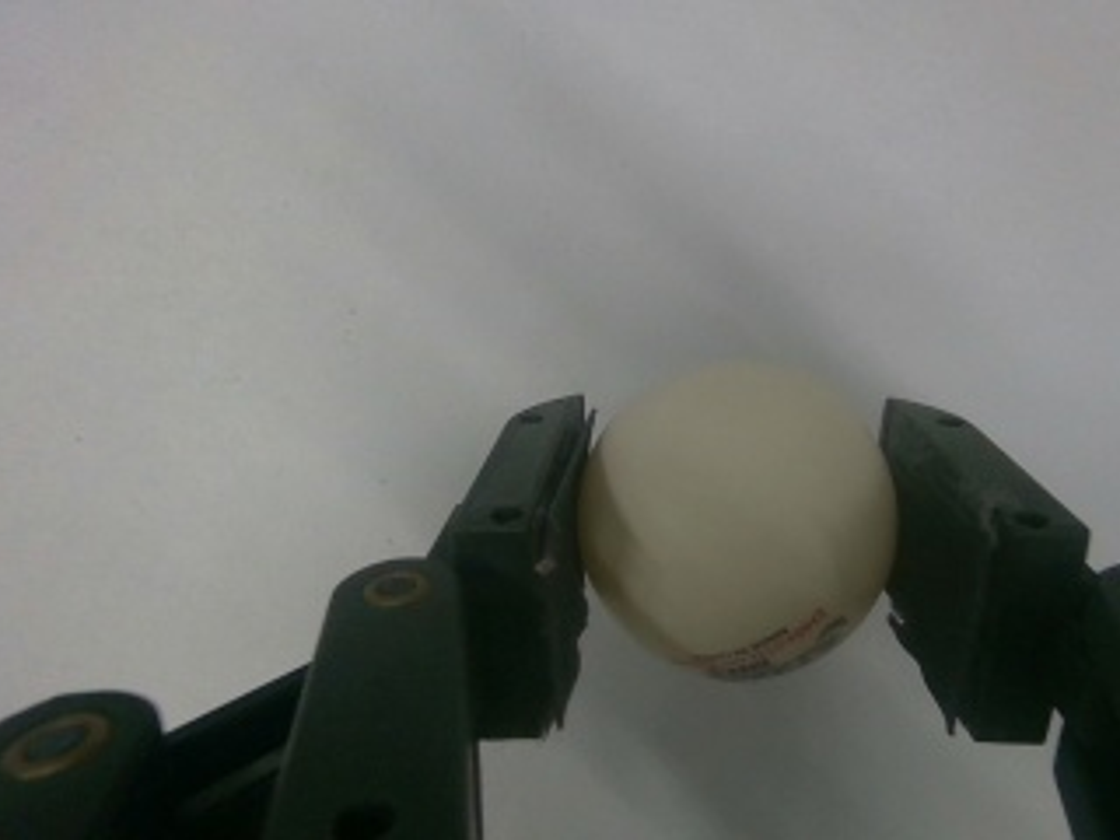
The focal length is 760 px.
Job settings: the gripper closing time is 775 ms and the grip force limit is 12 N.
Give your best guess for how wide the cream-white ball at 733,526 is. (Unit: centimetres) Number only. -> 3.1
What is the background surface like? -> A plain, whitish surface
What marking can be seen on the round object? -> It has a small patch of reddish and dark print near its lower edge.
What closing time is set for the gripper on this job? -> The gripper closing time is set to 775 ms.
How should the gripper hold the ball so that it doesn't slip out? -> Keep the jaws centred on opposite sides of it and squeeze with steady, gentle pressure.
